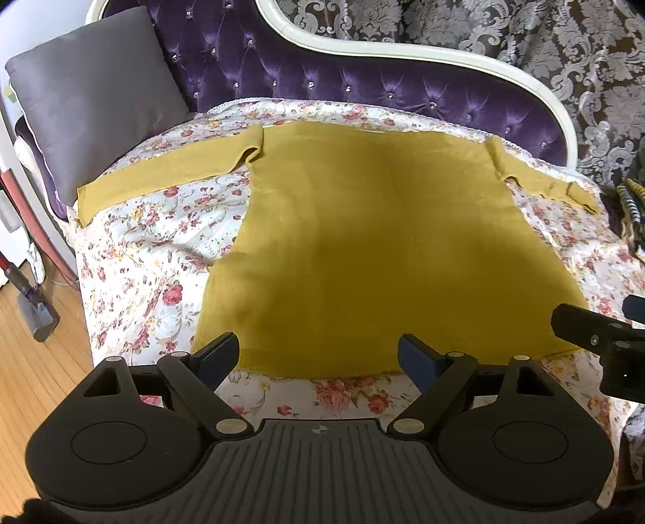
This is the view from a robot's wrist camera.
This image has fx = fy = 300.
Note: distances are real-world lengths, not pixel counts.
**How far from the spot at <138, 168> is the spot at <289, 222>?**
32.9 centimetres

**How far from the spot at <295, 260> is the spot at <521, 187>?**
43.1 centimetres

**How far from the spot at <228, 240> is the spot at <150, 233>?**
14.3 centimetres

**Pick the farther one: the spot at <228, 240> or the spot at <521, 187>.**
the spot at <521, 187>

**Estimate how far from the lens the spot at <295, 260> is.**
30.0 centimetres

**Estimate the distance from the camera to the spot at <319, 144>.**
47.3 centimetres

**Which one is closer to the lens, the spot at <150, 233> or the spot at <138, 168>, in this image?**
the spot at <150, 233>

